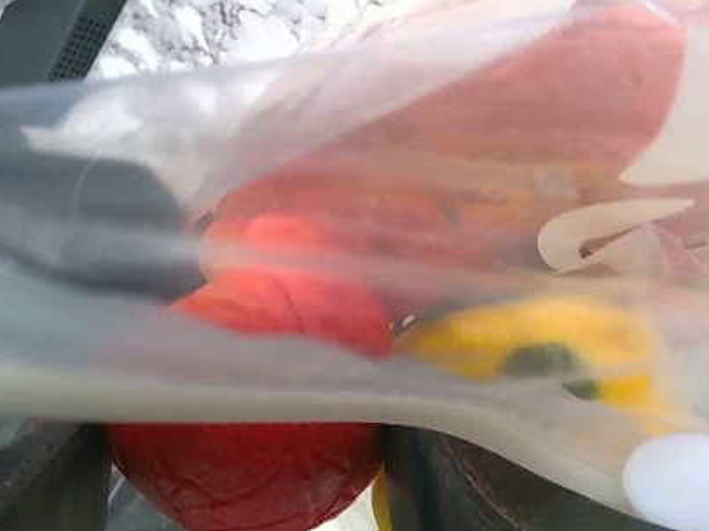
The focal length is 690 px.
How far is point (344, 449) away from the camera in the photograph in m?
0.126

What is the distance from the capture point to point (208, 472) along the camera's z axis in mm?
117

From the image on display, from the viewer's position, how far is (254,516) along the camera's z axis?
4.82 inches

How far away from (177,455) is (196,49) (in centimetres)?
29.2

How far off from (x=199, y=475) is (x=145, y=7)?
0.329 m

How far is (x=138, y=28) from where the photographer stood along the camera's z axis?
0.380 meters

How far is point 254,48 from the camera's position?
1.138ft

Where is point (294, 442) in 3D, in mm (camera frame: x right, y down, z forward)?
(-11, 32, 120)

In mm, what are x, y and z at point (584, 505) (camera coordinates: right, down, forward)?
(27, 28, 80)

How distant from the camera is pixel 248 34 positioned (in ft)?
1.144

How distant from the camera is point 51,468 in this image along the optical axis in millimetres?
93

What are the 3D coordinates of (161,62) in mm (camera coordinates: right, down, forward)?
(-106, -111, 374)

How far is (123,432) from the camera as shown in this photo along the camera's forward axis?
0.119 meters

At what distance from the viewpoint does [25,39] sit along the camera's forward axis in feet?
1.281

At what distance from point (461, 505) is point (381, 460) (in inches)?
2.22
